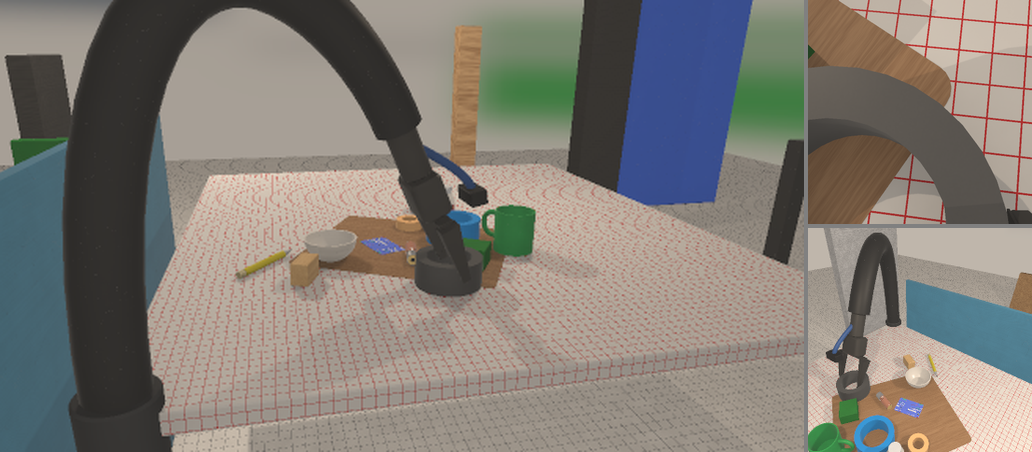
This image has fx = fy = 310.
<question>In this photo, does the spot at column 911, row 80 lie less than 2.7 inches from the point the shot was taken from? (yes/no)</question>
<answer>No</answer>
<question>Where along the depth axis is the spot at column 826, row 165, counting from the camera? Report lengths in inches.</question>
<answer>5.7 inches</answer>
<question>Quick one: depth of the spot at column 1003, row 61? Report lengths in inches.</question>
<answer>5.9 inches</answer>
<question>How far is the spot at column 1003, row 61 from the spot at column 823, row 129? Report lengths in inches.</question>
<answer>3.4 inches</answer>
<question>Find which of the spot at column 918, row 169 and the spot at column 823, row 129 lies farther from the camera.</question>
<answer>The spot at column 918, row 169</answer>
